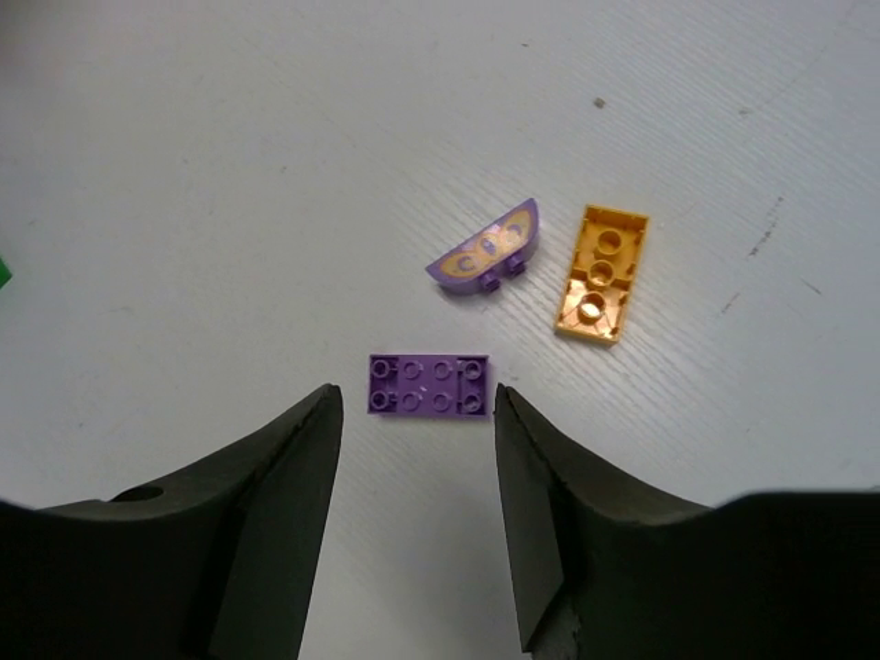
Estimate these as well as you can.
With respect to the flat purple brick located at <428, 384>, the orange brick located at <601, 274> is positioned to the right in the frame.
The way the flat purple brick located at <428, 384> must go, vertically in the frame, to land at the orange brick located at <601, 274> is up.
